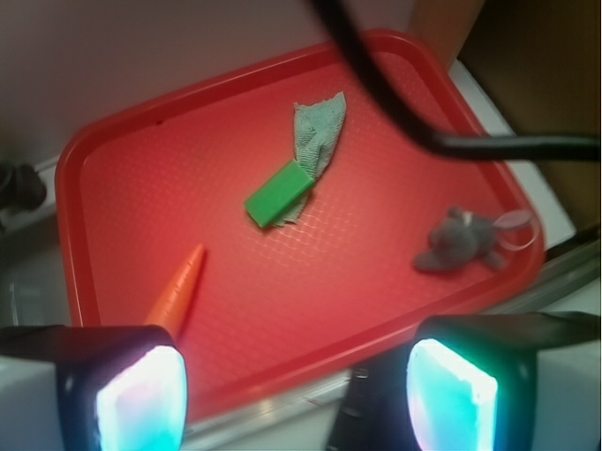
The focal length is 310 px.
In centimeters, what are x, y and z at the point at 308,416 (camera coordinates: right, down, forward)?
(1.9, 15.2, 24.6)

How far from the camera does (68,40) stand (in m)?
0.25

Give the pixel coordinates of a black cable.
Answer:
[435, 141]

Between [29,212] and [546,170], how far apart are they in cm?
54.8

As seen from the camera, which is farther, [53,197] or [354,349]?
[53,197]

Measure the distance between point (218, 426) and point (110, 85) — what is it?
0.34 metres

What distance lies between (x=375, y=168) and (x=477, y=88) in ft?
0.54

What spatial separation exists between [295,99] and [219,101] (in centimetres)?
8.3

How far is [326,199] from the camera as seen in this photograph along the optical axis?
292mm

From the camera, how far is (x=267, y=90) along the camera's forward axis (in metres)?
0.33

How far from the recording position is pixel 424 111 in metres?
0.31

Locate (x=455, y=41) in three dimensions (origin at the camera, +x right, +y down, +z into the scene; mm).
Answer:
(175, -194, 302)

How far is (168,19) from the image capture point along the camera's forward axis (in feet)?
0.89

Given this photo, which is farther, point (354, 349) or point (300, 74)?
point (300, 74)

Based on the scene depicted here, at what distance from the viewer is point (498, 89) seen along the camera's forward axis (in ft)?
1.03

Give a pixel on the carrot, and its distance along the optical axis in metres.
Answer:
(179, 292), 0.264 metres

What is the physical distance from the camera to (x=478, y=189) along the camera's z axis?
0.28 m

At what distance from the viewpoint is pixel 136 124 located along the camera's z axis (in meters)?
0.33
